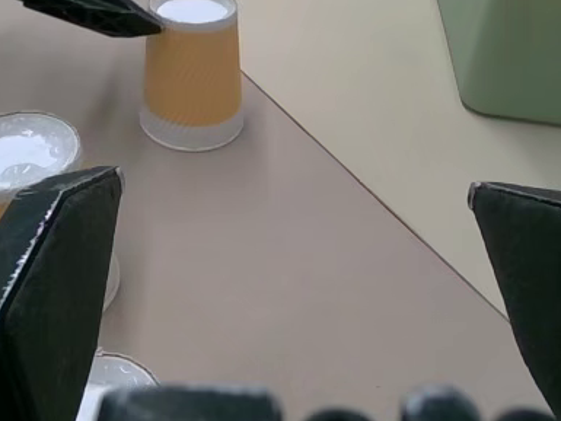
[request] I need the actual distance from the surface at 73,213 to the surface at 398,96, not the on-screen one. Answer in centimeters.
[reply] 39.5 centimeters
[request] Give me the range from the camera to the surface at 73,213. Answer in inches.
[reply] 2.9 inches
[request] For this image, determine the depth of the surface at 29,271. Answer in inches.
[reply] 2.5 inches
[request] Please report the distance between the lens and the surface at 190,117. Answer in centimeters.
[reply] 34.6 centimeters
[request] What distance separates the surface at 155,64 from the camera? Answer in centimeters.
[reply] 33.2 centimeters
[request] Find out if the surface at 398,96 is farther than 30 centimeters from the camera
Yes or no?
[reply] Yes
